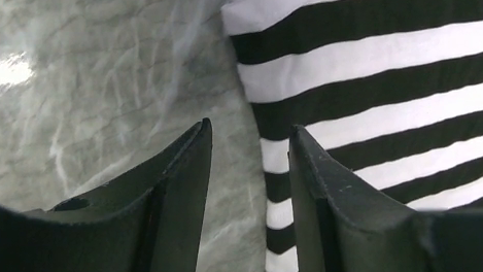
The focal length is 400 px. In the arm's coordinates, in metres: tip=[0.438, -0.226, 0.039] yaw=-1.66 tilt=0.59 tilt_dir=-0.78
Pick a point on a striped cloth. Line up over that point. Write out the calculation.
Striped cloth: at (425, 35)
Going straight down, the gripper lands at: (229, 103)
Error right in the image ≈ 0.098 m
Error up in the image ≈ 0.021 m
Image right, in the arm's axes = (cos(yaw), sin(yaw)) = (cos(-1.66), sin(-1.66)) = (-0.089, -0.996)
Image up, in the arm's axes = (-sin(yaw), cos(yaw)) = (0.996, -0.089)
Move = error right · image right + error up · image up = 0.098 · (-0.089, -0.996) + 0.021 · (0.996, -0.089) = (0.012, -0.099) m
Target = tip + move = (0.438, -0.226) + (0.012, -0.099) = (0.450, -0.325) m
Length of the move = √(0.012² + (-0.099)²) = 0.100 m
Already lined up (within 0.02 m)? 0.100 ≥ 0.02, so no
